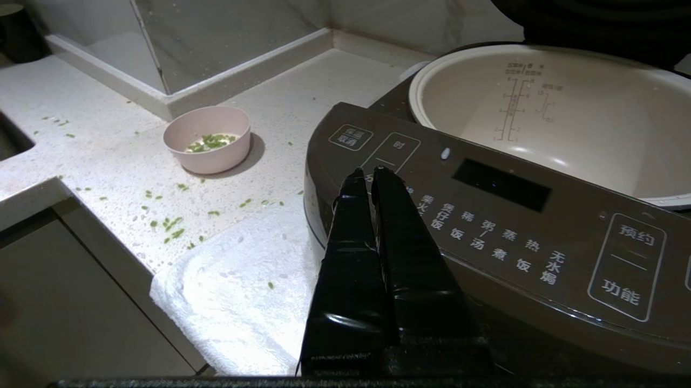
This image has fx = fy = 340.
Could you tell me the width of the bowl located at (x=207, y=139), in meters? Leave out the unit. 0.120
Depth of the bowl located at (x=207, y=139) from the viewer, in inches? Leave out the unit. 20.9
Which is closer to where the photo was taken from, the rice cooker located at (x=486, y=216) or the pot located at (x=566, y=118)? rice cooker
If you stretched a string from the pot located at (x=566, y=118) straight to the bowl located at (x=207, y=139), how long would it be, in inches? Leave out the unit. 19.0
